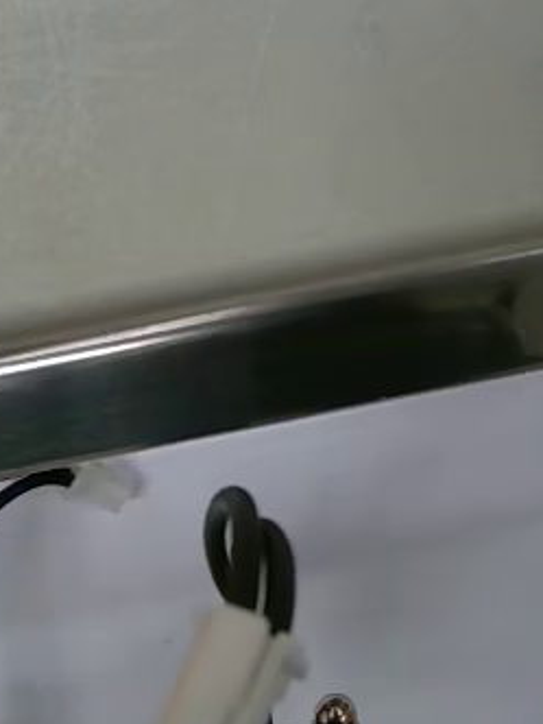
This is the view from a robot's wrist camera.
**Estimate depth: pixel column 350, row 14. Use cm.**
9.7cm

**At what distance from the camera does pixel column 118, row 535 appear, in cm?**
11.7cm

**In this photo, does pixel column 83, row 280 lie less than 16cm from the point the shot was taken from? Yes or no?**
yes

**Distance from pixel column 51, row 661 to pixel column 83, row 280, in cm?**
5.6cm

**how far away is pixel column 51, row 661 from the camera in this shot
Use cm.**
12.4cm

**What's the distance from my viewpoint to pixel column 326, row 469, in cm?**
11.5cm

